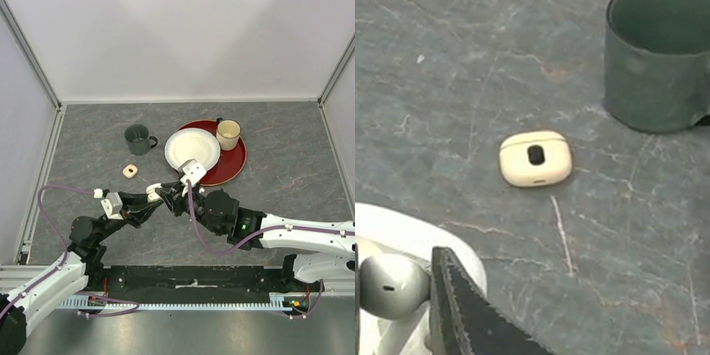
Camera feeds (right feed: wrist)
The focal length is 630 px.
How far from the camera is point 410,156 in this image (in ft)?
1.686

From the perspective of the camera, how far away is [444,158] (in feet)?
1.679

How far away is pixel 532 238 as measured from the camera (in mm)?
464

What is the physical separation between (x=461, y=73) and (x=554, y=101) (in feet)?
0.302

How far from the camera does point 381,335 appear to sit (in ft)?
0.509

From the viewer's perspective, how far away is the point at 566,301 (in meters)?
0.433

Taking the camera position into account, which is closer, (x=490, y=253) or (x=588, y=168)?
(x=490, y=253)

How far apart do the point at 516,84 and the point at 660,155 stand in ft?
0.457

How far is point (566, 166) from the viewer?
1.580 feet

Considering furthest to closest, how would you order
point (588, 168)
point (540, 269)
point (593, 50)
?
point (593, 50) > point (588, 168) > point (540, 269)

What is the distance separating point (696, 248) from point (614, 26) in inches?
6.60

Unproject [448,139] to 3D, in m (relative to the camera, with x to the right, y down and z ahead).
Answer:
(-0.071, -0.032, 0.526)

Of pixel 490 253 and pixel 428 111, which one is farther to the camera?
pixel 428 111

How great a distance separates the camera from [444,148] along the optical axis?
518 millimetres

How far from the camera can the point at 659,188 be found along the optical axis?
49.1 centimetres

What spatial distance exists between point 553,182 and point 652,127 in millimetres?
92

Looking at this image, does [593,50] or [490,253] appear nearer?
[490,253]

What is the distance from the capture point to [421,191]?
19.33 inches

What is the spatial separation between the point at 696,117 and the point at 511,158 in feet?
0.471

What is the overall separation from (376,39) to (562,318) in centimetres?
34.2

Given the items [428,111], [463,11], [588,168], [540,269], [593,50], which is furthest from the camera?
[463,11]

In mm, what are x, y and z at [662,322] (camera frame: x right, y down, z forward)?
(81, 93, 425)

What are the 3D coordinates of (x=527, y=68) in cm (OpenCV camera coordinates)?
(-0.6, -9.8, 57.5)
